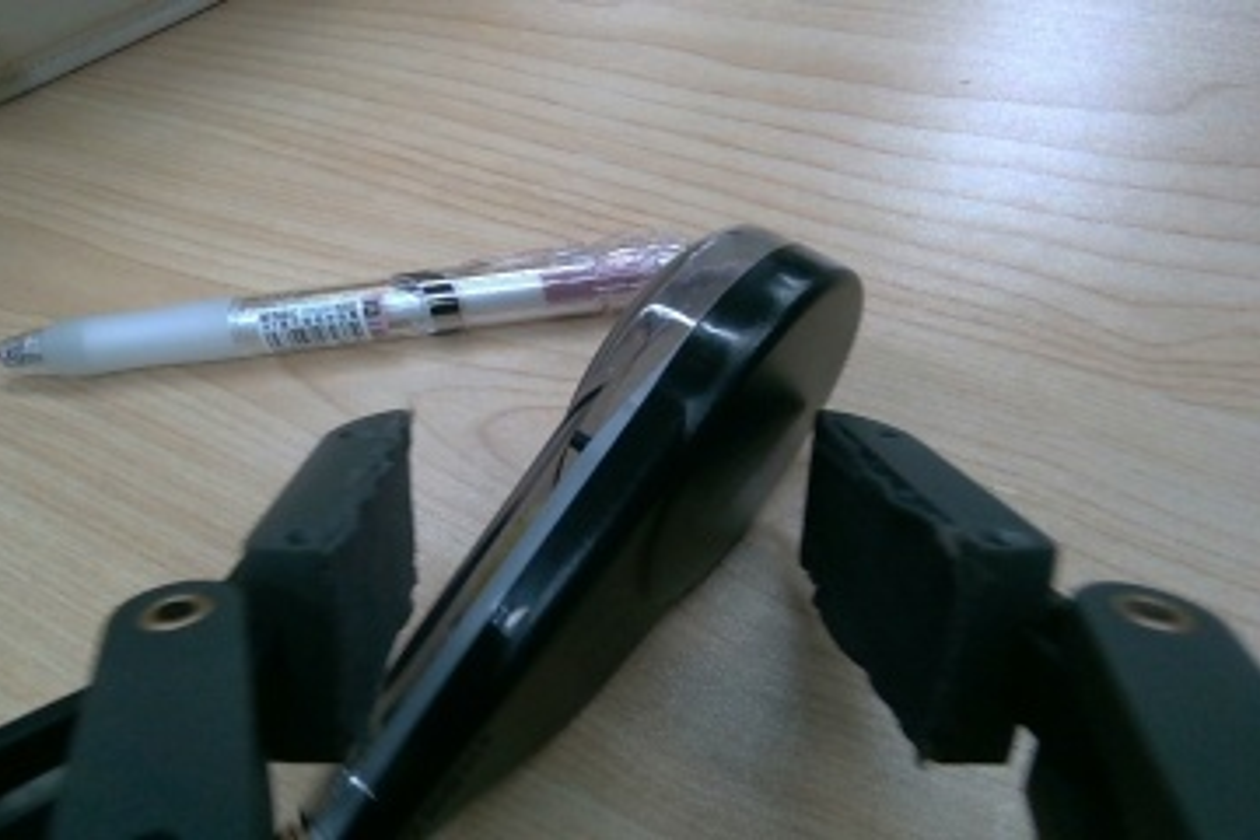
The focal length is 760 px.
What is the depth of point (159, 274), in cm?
16.5
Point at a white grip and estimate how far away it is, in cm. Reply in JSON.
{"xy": [145, 341], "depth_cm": 14.3}
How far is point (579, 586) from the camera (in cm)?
7.4
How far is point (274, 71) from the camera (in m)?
0.203
